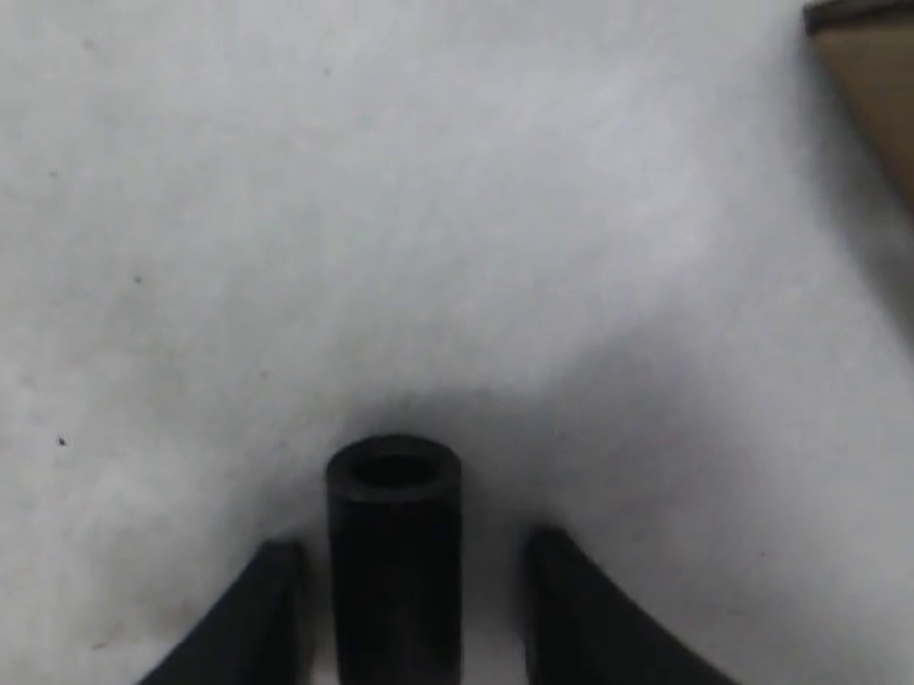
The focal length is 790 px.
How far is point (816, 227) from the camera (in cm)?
9.9
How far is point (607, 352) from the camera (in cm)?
10.4
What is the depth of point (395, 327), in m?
0.102
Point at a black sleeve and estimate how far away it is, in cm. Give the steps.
Position in the image: (395, 581)
Opposite edges: (331, 577), (461, 577)
Apparent size = 461 − 331 = 130 px
Actual size ≈ 1.7 cm
Depth = focal length × actual size ÷ apparent size = 790 × 1.7 ÷ 130 = 10.3 cm
